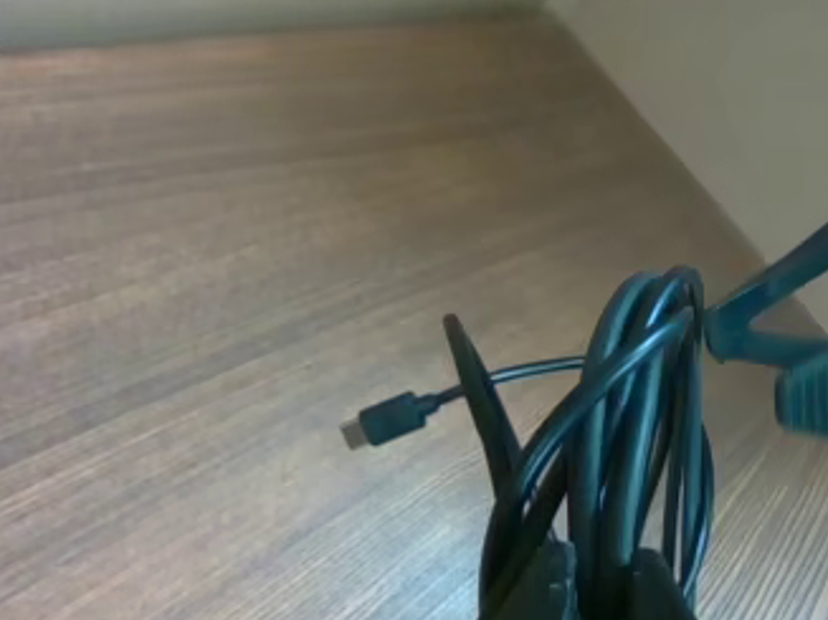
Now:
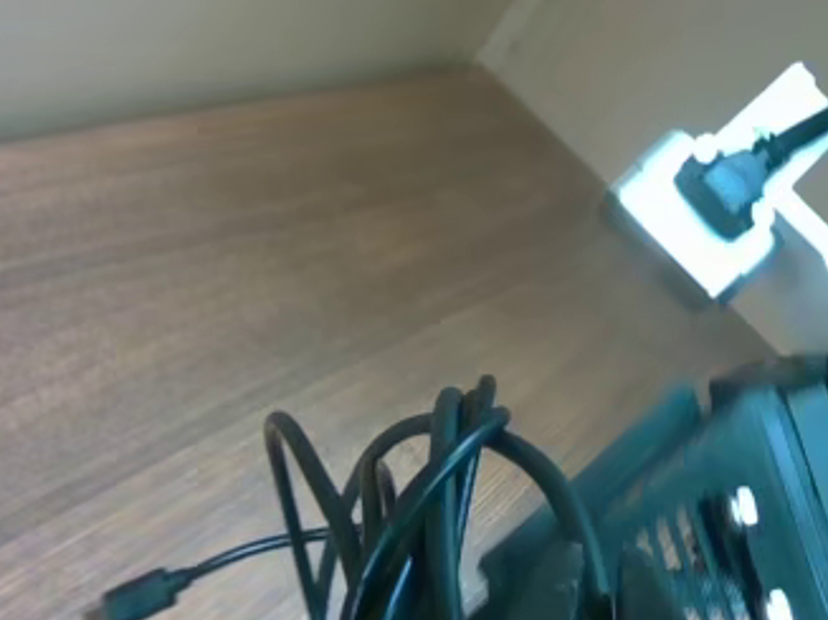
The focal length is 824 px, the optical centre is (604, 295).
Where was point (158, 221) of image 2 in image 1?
[236, 137]
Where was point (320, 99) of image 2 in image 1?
[395, 32]
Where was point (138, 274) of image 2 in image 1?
[216, 186]
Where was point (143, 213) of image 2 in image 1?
[222, 128]
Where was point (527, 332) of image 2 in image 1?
[584, 281]
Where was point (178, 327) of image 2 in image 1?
[252, 242]
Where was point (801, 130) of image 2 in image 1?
moved
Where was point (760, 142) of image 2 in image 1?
moved
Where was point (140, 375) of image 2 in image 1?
[215, 284]
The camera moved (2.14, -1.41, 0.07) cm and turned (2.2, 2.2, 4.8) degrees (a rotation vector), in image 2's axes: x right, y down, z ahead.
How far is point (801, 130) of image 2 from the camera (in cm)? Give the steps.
Same point in image 1: it moved, so can't triangulate
Estimated depth ≈ 19.1 cm
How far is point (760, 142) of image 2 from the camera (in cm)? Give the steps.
Same point in image 1: it moved, so can't triangulate
Estimated depth ≈ 19.5 cm
